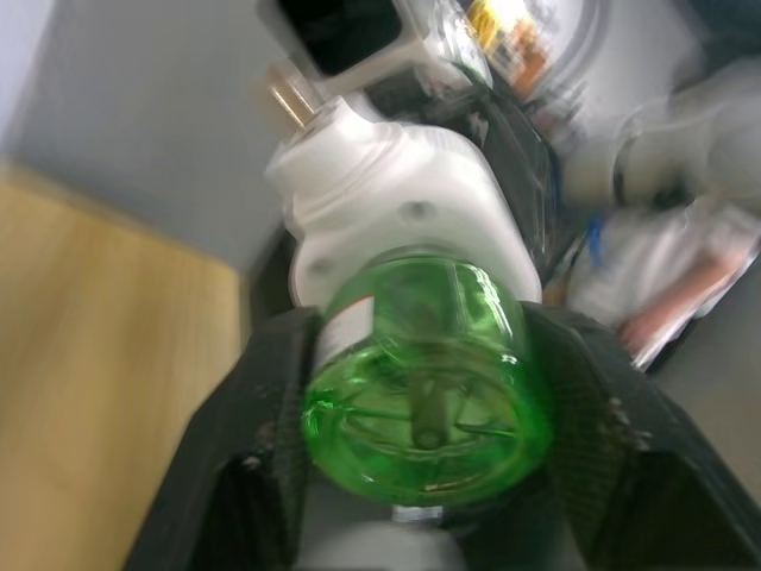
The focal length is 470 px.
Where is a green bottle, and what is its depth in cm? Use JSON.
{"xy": [426, 407], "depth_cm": 7.8}
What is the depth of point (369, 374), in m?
0.076
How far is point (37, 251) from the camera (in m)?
0.392
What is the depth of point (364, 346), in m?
0.074
